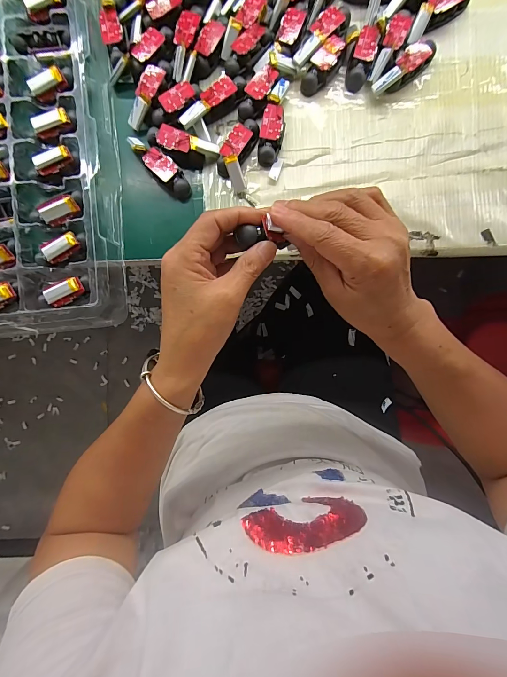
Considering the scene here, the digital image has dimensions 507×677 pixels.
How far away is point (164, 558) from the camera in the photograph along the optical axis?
22.7 cm

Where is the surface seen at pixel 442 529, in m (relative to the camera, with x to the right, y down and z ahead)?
(0.139, 0.140, 0.227)

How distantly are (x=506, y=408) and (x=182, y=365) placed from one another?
28.1 cm

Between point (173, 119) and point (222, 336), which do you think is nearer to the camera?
point (222, 336)

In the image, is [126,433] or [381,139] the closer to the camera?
[126,433]

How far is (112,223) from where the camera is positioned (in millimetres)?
328

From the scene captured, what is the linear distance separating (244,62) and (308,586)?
469 mm

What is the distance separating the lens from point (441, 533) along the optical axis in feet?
0.74

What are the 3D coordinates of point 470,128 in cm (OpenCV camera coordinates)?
(23.4, -22.6, 33.3)

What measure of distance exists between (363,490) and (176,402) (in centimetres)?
17.7

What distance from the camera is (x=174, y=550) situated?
23.3cm

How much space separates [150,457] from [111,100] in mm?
377

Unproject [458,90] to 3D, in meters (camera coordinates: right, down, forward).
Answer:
(0.222, -0.269, 0.335)

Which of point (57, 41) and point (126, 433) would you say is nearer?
point (126, 433)

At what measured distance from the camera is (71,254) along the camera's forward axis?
317 millimetres

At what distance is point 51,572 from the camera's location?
233 mm

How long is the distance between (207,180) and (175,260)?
0.16 metres

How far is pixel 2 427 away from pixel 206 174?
1.17 metres

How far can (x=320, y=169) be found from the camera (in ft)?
1.10

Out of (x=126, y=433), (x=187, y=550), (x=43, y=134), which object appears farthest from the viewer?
(x=43, y=134)

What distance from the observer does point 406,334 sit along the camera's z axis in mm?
258

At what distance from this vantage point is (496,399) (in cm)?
27.2

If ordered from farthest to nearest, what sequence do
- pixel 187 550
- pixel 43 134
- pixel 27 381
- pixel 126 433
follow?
pixel 27 381, pixel 43 134, pixel 126 433, pixel 187 550
